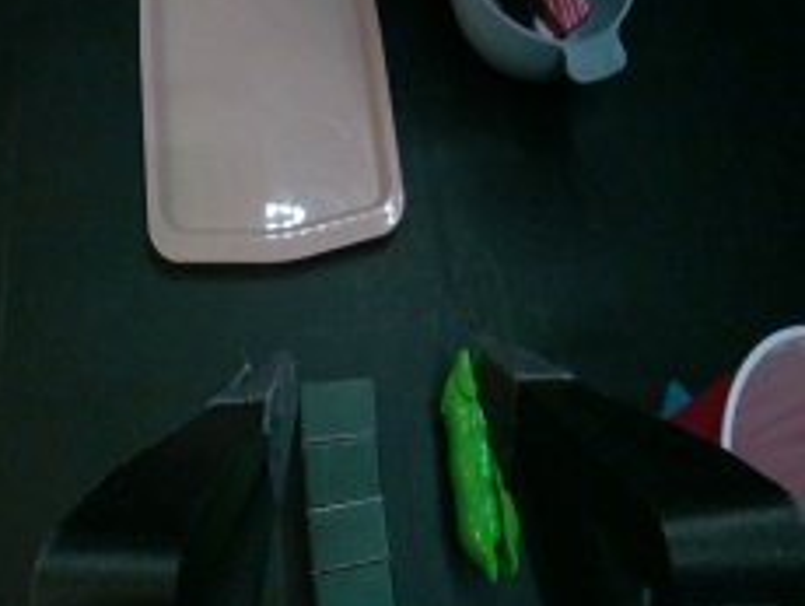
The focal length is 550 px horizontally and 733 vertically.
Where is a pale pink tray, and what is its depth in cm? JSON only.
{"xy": [264, 61], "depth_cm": 32.2}
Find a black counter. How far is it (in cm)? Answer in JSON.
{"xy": [54, 352], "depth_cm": 26.1}
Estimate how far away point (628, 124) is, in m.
0.352
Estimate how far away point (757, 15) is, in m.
0.400
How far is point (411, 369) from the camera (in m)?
0.284
